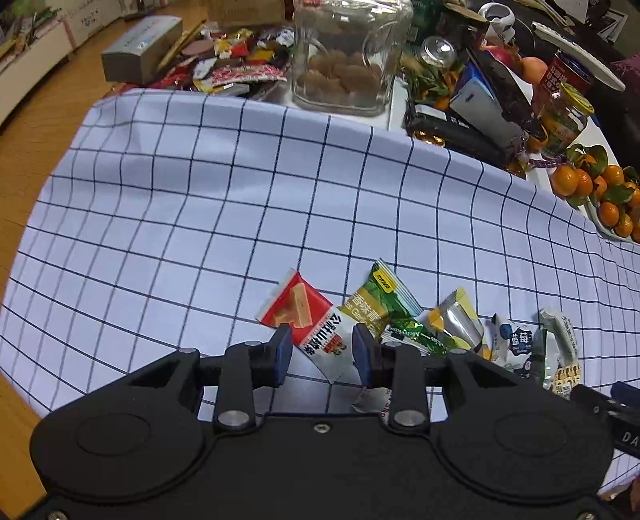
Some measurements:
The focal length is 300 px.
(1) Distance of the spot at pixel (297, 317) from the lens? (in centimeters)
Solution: Roughly 20.7 cm.
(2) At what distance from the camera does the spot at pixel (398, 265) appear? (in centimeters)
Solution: Roughly 25.1 cm.
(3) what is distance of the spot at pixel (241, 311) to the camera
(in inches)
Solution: Roughly 8.8 in.
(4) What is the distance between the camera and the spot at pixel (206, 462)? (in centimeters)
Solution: Roughly 4.6 cm.
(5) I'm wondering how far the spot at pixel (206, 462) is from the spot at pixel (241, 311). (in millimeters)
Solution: Roughly 183 mm.
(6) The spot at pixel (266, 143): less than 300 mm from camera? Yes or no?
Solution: Yes.
